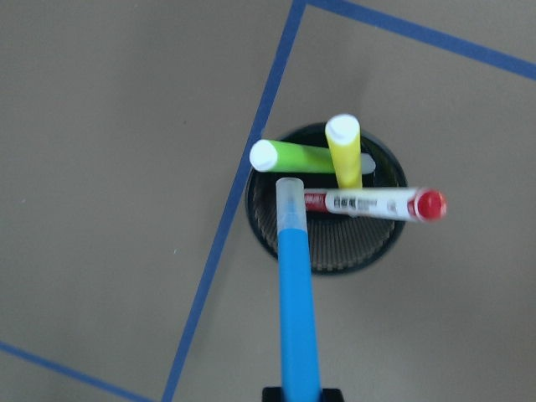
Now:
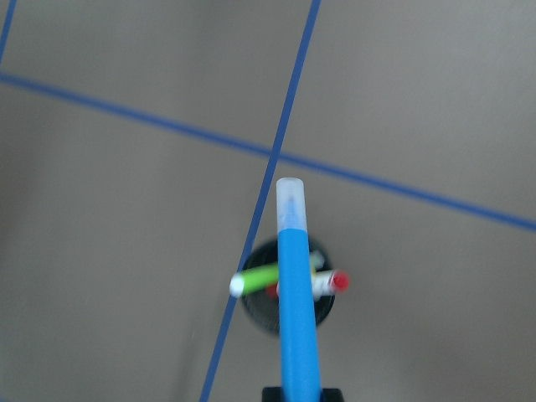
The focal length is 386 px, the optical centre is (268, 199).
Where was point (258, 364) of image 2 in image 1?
[264, 291]
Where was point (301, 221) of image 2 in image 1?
moved
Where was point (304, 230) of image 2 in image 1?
moved
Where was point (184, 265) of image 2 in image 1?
[161, 154]
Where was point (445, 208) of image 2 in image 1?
out of view
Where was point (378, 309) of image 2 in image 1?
[441, 229]
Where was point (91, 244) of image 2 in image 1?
[22, 116]
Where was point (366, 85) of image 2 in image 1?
out of view
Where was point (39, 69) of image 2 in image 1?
out of view
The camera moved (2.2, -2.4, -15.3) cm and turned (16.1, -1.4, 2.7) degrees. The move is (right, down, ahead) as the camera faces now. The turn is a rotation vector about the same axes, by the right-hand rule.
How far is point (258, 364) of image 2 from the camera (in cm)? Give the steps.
Match in image 1: (264, 291)
Lens distortion: small
With the camera's turn undone = (264, 291) rotated by (-16.1, 1.4, -2.7) degrees = (281, 417)
Parallax in y = 417 − 364 = 53 px
Pixels from centre = 417 − 199 = 218 px
Depth = (focal length × move down − pixels from centre × move ahead) ÷ parallax = (386 × (-2.4) − 218 × (-15.3)) ÷ 53 = (-926.4 − (-3335.4)) ÷ 53 = 2409 ÷ 53 = 45.5 cm
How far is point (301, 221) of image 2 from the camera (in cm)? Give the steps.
Match in image 1: it moved, so can't triangulate
Depth ≈ 20.1 cm
